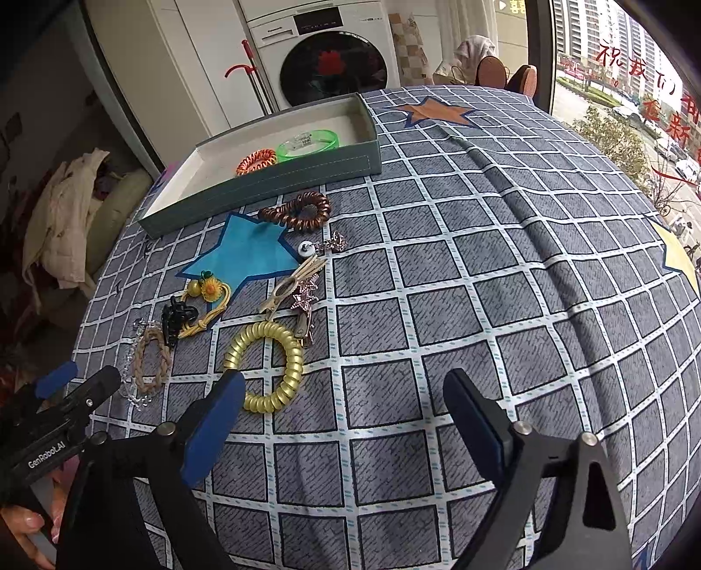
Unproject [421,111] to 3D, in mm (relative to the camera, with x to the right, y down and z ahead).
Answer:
(116, -280, 317)

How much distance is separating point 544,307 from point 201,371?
0.223m

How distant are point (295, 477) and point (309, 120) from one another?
44.0 cm

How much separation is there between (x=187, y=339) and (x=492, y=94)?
0.607 metres

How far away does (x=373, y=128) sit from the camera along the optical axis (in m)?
0.233

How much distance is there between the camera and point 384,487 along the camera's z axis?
10.3 centimetres

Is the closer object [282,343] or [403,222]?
[282,343]

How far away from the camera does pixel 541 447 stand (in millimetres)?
54

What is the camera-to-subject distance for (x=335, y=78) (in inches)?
36.27

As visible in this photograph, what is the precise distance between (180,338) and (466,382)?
19.4 centimetres

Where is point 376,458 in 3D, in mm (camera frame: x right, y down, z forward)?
(16, 76, 112)

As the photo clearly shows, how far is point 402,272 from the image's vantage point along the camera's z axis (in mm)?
167

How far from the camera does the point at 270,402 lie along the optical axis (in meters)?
0.133

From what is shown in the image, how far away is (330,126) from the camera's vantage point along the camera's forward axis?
32.8 centimetres

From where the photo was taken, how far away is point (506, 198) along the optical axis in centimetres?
18.4

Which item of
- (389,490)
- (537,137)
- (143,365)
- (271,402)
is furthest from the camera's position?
(537,137)

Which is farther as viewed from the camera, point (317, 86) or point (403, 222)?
point (317, 86)
